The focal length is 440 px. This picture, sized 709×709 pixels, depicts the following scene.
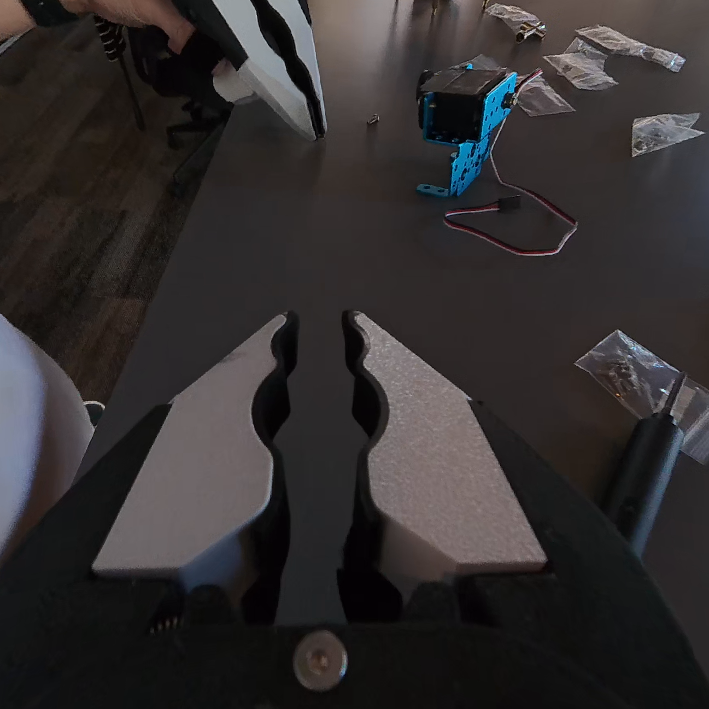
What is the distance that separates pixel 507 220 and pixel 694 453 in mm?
160

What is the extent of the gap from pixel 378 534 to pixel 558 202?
0.949 ft

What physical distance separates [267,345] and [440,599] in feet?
0.237

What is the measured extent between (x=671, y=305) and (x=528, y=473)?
0.732 feet

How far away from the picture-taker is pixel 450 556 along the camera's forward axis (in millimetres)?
66

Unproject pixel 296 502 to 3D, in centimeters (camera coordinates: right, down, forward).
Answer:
(-2.3, 5.6, 16.7)

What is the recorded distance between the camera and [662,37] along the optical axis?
0.486 metres

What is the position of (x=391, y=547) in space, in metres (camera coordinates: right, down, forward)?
(0.006, 0.031, 0.071)

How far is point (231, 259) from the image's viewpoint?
24.0 cm

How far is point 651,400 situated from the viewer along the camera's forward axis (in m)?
0.209

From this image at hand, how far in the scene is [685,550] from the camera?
0.172 m

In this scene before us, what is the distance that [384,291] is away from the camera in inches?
9.29

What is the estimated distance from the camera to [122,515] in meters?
0.069

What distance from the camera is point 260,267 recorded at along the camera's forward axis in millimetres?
237

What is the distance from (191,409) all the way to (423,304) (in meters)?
0.162

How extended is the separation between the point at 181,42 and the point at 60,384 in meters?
0.234

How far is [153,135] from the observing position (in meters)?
2.110

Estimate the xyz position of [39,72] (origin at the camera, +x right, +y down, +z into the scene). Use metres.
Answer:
(-1.828, -1.628, 2.426)
